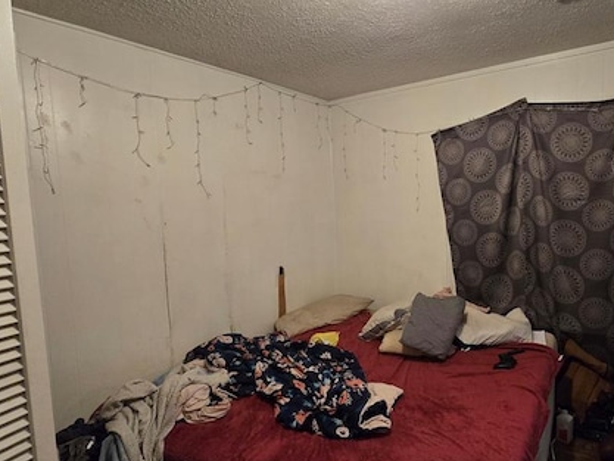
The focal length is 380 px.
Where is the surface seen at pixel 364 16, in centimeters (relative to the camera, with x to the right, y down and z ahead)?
(30, -106, 187)

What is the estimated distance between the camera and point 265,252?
295 cm

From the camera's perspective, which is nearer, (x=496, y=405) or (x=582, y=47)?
(x=496, y=405)

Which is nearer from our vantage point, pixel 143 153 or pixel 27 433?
pixel 27 433

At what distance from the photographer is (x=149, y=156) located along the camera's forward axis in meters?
2.35

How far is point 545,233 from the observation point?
92.8 inches

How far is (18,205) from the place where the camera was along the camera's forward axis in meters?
1.04

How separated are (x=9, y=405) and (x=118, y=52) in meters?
1.85

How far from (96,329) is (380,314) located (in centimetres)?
166

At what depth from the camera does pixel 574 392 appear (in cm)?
219

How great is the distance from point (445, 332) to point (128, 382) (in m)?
1.75

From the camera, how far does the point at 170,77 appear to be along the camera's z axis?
2.43 meters

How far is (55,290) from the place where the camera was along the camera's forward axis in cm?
201

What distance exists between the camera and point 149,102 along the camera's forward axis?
2350mm

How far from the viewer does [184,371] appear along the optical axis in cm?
210

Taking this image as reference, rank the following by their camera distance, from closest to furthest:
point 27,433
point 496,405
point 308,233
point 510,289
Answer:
point 27,433
point 496,405
point 510,289
point 308,233

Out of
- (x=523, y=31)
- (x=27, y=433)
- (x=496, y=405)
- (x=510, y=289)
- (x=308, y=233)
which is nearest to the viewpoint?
(x=27, y=433)

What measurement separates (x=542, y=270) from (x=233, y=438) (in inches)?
84.6

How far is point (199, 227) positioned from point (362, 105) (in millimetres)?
1722

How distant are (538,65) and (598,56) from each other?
0.35 meters

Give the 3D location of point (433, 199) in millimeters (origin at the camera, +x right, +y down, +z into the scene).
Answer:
(1029, -248, 2890)

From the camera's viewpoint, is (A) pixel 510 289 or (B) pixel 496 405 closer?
(B) pixel 496 405

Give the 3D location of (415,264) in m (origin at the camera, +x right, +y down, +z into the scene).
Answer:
(0.93, 0.28, 3.04)
